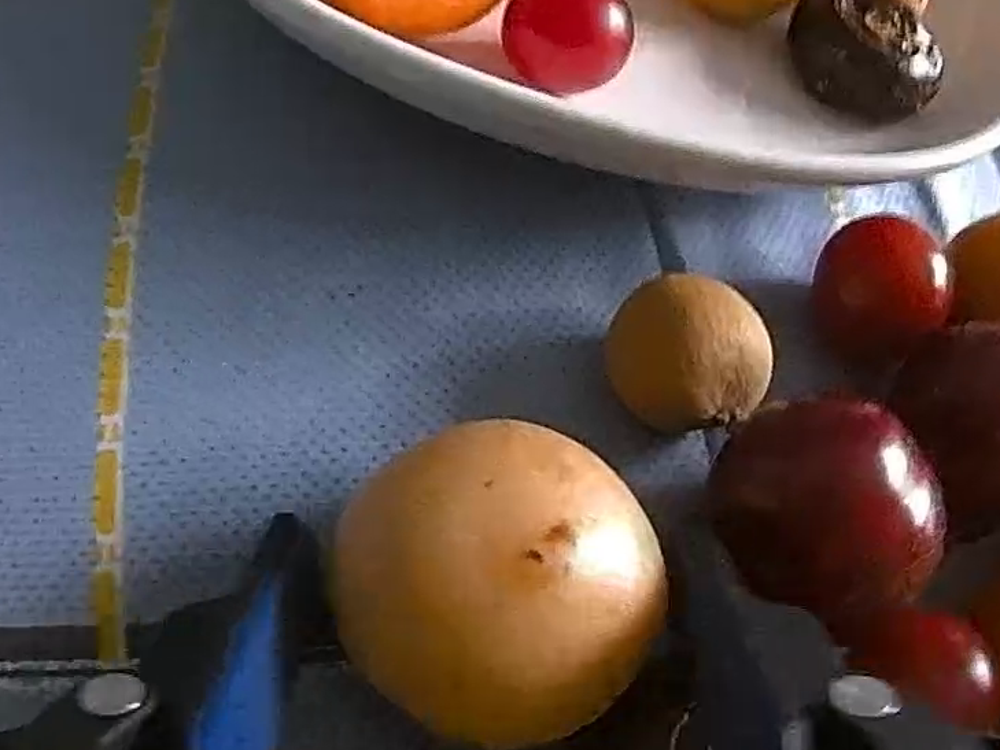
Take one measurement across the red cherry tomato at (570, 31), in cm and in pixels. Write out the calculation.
True size: about 2.6 cm
Endpoints: (502, 31), (633, 31)
Size in pixels = 633 - 502 = 131 px
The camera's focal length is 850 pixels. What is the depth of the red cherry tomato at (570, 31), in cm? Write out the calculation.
Depth = focal length * true size / size in pixels = 850 * 2.6 / 131 = 16.9 cm
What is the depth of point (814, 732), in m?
0.07
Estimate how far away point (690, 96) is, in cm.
18.5
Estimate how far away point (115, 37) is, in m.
0.17
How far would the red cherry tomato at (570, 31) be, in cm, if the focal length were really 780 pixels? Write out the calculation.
Depth = focal length * true size / size in pixels = 780 * 2.6 / 131 = 15.5 cm
